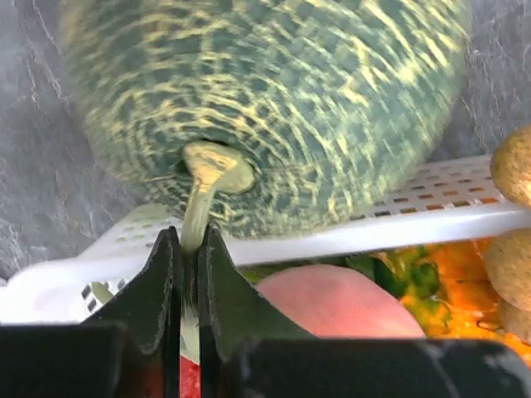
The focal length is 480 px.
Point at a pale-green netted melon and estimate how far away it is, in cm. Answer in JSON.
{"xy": [284, 23], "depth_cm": 10.8}
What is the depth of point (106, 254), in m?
0.207
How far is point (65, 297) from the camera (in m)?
0.246
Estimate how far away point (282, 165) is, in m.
0.123
